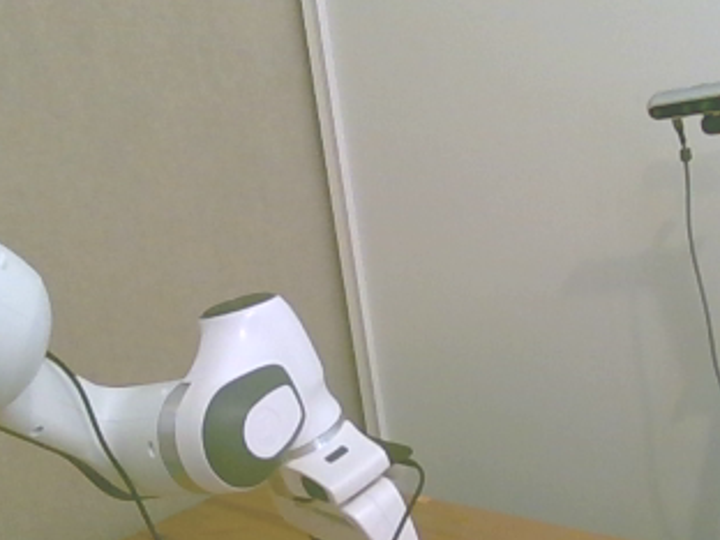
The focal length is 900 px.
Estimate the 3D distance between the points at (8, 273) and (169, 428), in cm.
19.9
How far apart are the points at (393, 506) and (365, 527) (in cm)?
3.1
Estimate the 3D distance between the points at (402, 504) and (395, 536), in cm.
2.8
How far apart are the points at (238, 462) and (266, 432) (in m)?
0.033
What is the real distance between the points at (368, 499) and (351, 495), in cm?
1.8
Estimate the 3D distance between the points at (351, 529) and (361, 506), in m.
0.045
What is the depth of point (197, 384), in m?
0.709
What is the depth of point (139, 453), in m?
0.716
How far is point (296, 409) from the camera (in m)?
0.736
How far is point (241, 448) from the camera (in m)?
0.685
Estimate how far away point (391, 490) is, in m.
0.774
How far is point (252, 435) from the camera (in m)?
0.693
